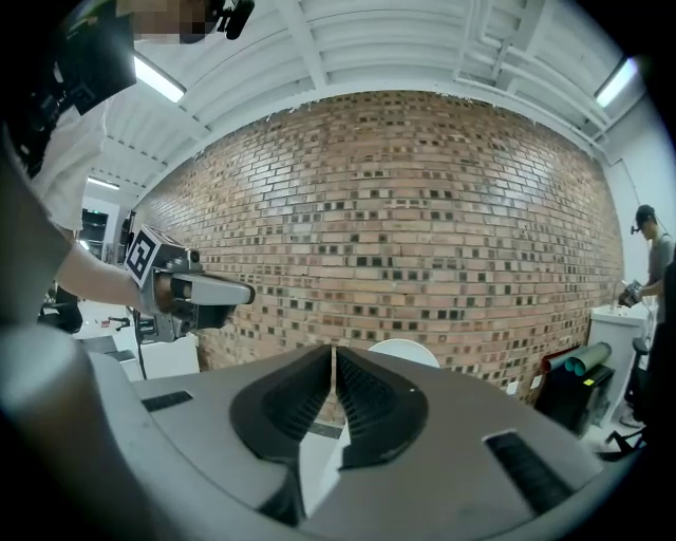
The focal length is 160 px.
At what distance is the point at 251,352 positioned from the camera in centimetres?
92.7

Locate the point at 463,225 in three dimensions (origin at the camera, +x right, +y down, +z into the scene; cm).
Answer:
(67.1, -21.5, 66.2)

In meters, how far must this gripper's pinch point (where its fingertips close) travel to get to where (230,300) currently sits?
0.138

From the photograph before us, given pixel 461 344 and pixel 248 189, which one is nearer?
pixel 461 344

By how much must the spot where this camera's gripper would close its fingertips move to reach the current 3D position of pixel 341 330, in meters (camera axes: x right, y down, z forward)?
(0.059, 0.271, 0.682)

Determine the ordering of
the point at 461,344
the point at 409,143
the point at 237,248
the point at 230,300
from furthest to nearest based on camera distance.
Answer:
the point at 237,248 → the point at 409,143 → the point at 461,344 → the point at 230,300

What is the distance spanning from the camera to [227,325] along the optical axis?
0.996 m

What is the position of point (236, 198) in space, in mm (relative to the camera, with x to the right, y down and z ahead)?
(-734, -534, 1057)

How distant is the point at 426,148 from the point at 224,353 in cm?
196.1

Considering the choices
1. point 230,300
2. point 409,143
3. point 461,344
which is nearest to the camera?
point 230,300

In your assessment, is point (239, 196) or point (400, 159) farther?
point (239, 196)

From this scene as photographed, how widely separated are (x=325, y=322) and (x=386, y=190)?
0.775 metres

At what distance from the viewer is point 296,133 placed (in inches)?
38.08

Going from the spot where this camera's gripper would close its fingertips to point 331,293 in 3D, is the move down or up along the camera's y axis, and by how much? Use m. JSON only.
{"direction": "down", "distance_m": 0.080}

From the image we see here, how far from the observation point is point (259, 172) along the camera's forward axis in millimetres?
1016

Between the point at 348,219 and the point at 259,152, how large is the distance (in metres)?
0.966

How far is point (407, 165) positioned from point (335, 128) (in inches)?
22.41

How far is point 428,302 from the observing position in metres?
0.689

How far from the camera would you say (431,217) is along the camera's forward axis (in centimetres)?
70.9

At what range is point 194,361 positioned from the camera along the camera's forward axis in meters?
0.956

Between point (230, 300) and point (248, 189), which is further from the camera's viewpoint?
point (248, 189)

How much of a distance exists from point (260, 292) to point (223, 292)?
829 mm

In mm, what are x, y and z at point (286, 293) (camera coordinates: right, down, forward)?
(-257, 147, 883)

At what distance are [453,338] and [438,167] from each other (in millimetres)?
920

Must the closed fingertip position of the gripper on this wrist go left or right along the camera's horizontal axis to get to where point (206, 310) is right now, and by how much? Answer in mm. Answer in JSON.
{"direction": "left", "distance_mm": 175}

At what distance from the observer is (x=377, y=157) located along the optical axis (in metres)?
0.800

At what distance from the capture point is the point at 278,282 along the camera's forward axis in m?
0.902
